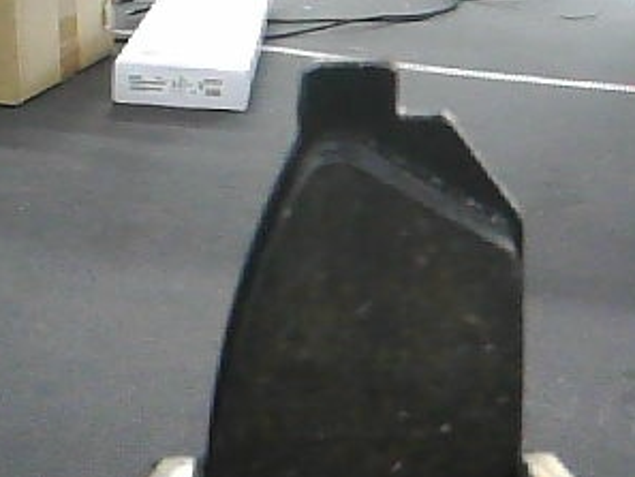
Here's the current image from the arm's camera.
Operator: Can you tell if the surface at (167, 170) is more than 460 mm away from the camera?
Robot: Yes
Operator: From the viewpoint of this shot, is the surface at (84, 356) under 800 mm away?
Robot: Yes
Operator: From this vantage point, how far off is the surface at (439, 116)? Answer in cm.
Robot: 12 cm
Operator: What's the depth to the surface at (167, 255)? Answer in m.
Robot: 0.78 m
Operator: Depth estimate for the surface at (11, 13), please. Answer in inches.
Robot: 41 in
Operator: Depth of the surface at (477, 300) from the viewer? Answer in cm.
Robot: 12 cm
